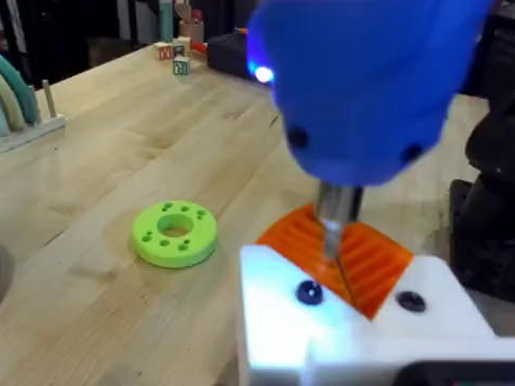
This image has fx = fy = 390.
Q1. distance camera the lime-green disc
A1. 0.422m.

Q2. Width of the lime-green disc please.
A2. 0.084m.

